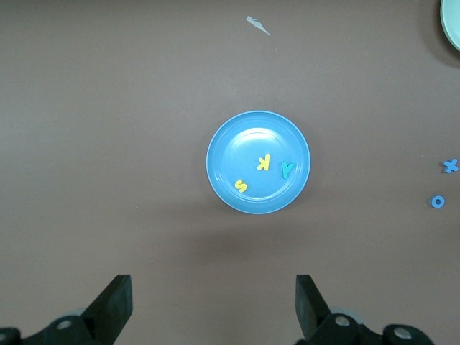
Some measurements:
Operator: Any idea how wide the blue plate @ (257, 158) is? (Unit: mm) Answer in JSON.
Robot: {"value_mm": 197}
